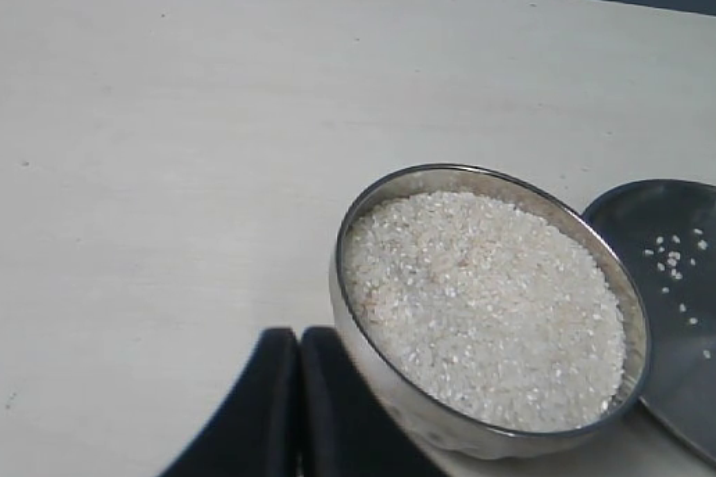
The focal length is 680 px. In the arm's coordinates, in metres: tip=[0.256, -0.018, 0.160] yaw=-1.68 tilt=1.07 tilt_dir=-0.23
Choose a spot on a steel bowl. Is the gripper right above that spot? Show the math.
Steel bowl: at (404, 391)
Where the gripper would land: below the image
Gap right in the image ≈ 0.065 m
Gap up in the image ≈ 0.051 m
Image right, in the arm's axes = (cos(yaw), sin(yaw)) = (cos(-1.68), sin(-1.68)) = (-0.109, -0.994)
Image up, in the arm's axes = (-sin(yaw), cos(yaw)) = (0.994, -0.109)
Move = gap right × image right + gap up × image up = 0.065 × (-0.109, -0.994) + 0.051 × (0.994, -0.109) = (0.044, -0.070) m
New position = tip + move = (0.256, -0.018) + (0.044, -0.070) = (0.300, -0.088) m
Distance to move = √(0.044² + (-0.070)²) = 0.083 m
Lined up (within 0.02 m)? 0.083 ≥ 0.02, so no
